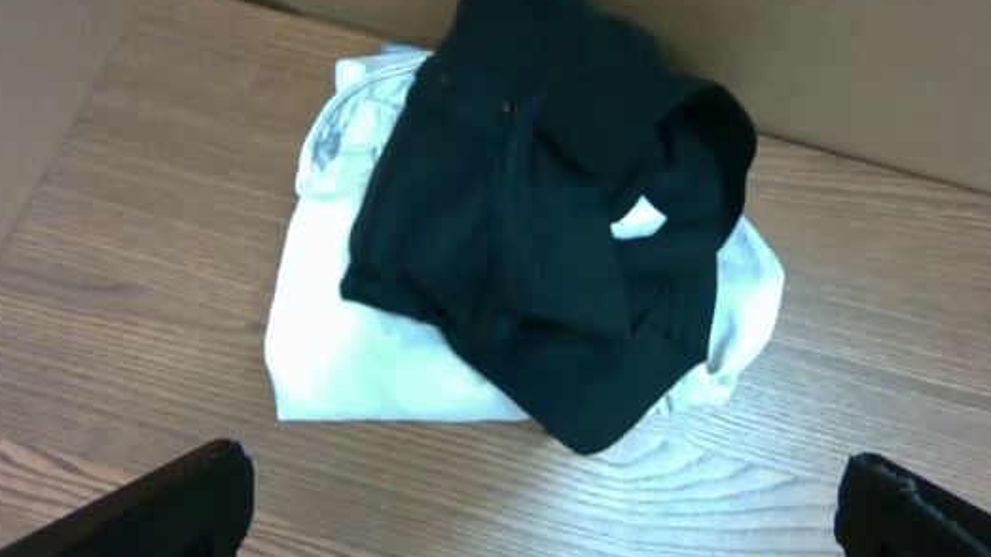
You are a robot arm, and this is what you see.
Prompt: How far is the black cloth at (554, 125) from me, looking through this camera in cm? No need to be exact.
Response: 33 centimeters.

